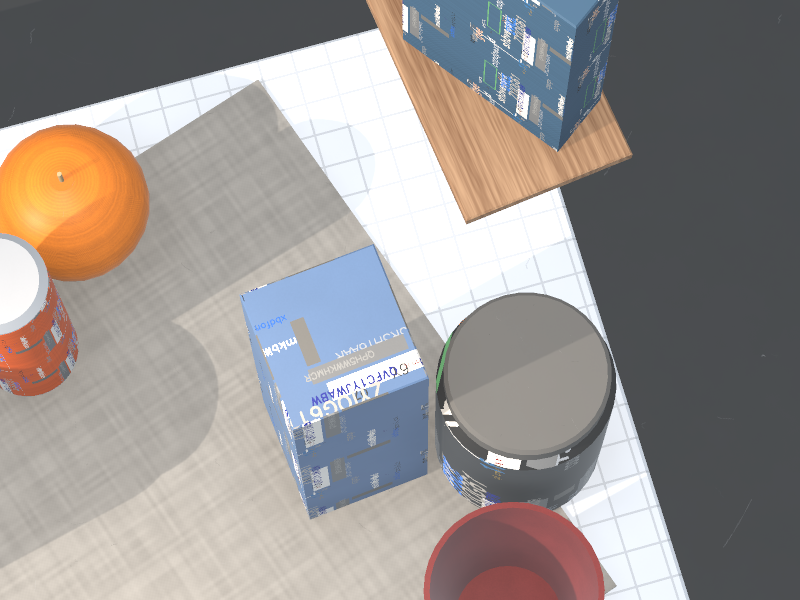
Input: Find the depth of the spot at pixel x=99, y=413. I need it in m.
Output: Roughly 1.48m from the viewpoint.
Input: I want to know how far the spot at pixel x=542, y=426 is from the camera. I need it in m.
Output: That's 1.33m.
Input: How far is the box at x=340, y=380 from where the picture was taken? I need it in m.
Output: Around 1.26m.
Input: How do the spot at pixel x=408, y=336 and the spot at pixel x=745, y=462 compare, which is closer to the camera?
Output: The nearer one is the spot at pixel x=408, y=336.
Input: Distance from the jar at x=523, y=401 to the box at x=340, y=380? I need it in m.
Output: Around 0.11m, point to point.
